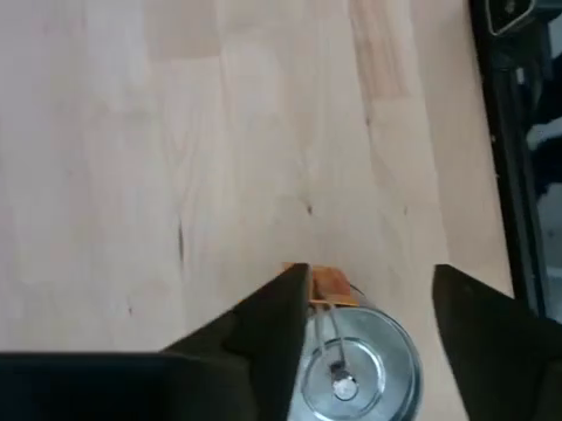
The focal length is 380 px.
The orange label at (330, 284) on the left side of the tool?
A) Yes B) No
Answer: A
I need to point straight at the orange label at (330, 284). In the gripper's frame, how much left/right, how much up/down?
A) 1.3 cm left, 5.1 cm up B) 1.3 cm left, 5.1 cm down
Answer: B
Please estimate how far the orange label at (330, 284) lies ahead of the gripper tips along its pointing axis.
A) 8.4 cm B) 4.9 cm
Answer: A
